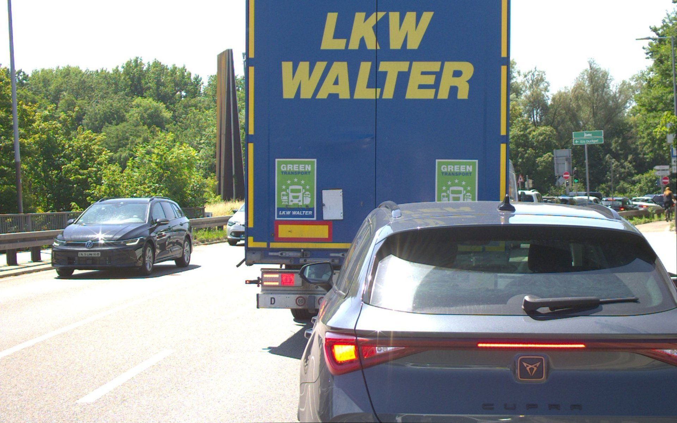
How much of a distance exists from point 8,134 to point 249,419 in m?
26.4

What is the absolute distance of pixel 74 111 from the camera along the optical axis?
1897 inches

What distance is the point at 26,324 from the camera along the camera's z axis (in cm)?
1424

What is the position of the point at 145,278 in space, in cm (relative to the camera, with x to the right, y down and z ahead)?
(-342, 126, 2166)

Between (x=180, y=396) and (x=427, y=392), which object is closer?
(x=427, y=392)

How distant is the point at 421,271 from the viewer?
4652 millimetres

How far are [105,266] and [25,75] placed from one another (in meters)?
12.2

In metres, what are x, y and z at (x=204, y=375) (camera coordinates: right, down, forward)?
(-1.10, 1.40, 10.10)

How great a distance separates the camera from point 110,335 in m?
13.0

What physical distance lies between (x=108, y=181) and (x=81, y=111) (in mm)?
3905

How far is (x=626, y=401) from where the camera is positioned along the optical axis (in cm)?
421

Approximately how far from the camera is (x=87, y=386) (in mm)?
9449

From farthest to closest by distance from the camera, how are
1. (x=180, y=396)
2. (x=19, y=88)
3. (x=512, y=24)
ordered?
1. (x=19, y=88)
2. (x=512, y=24)
3. (x=180, y=396)

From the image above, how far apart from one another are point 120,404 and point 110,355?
2.84 metres

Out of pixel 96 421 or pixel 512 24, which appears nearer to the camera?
pixel 96 421

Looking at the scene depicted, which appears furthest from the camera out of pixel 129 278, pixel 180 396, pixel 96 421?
pixel 129 278

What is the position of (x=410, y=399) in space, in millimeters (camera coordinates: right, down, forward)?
(261, 667, 4227)

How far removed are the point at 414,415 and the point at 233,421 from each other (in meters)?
4.17

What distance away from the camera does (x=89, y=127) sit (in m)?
46.3

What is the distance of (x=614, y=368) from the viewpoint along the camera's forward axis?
14.0 feet

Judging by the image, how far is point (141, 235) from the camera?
22539mm

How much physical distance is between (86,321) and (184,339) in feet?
7.16

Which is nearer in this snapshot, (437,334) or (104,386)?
(437,334)
